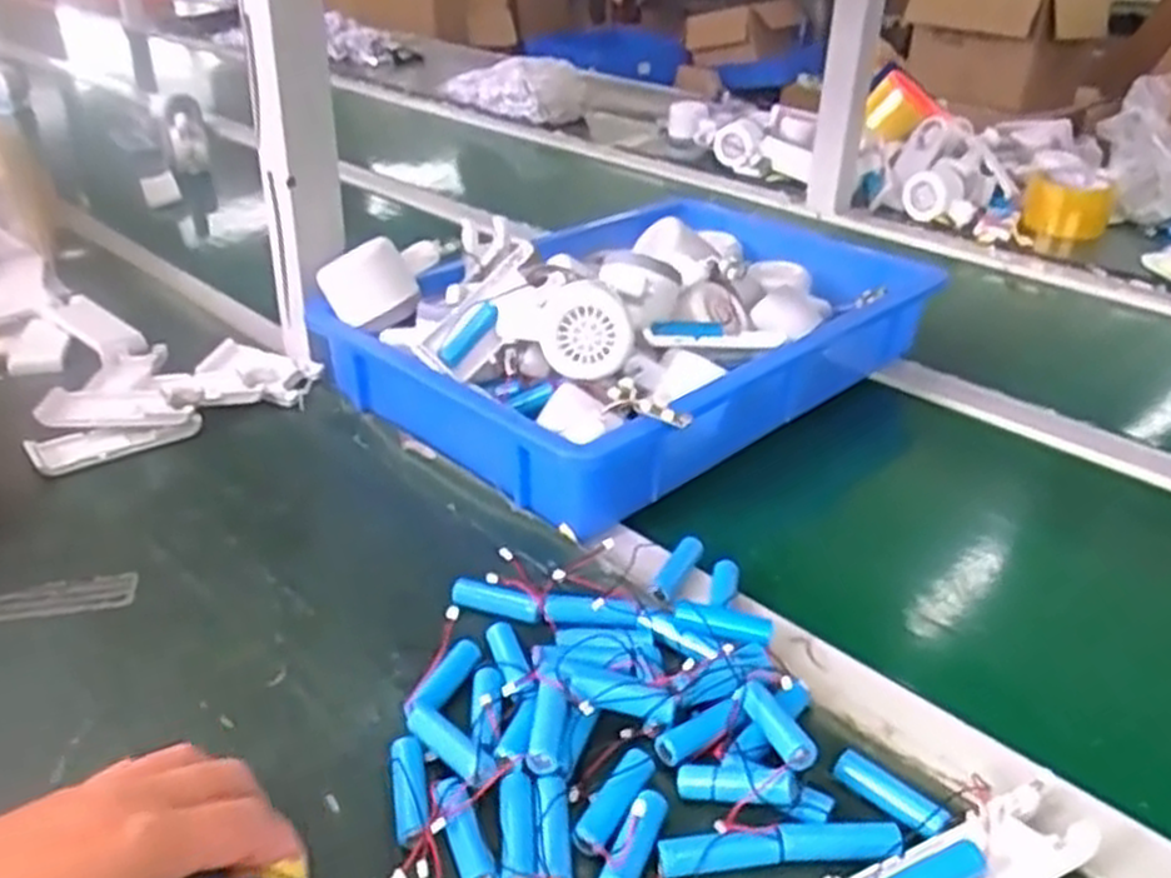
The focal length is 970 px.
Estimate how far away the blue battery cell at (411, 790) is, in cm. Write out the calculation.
Opposite edges: (401, 736), (408, 845)
Actual size ≈ 4.6 cm
Size in pixels = √((408 − 401)² + (845 − 736)²) = 109 px
Distance = focal length × actual size ÷ size in pixels = 970 × 4.6 ÷ 109 = 40.9 cm
